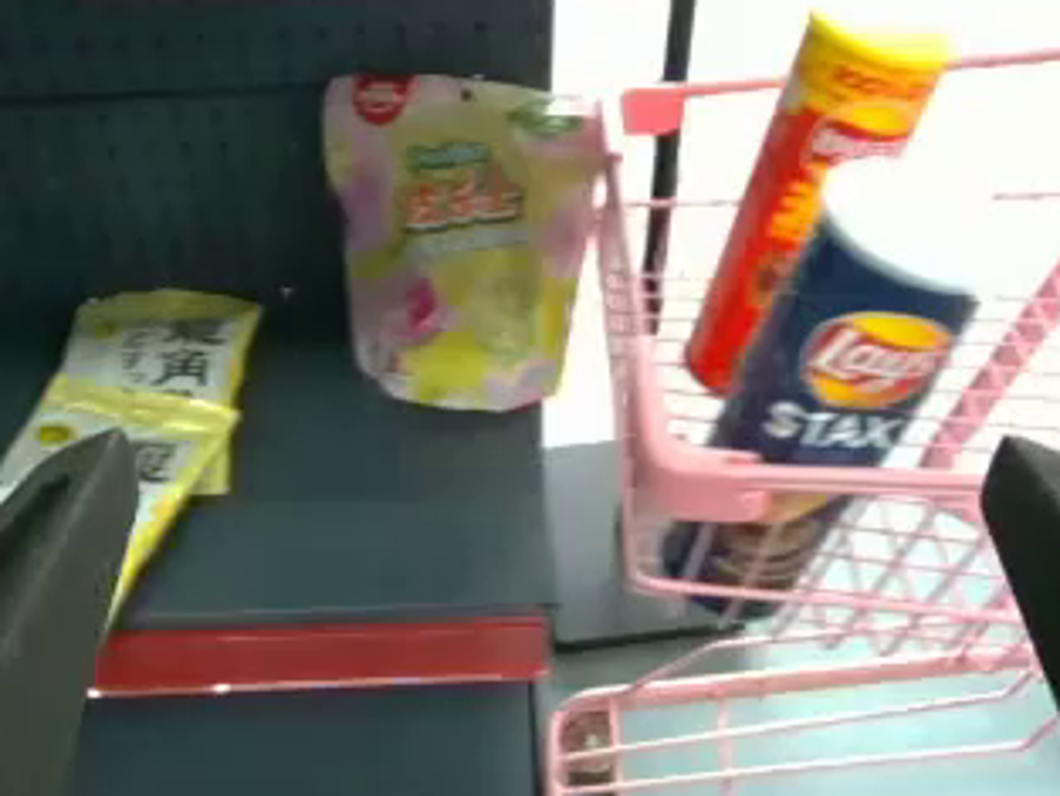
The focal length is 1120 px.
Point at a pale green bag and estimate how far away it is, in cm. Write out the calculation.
Position in the image: (458, 238)
Edge pixels: (467, 79), (467, 408)
Span in pixels = 408 - 79 = 329 px
Physical span: about 20.4 cm
Depth = focal length * physical span / span in pixels = 1120 * 20.4 / 329 = 69.4 cm
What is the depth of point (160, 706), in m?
1.053
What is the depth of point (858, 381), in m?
0.402
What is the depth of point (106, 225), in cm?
78.1
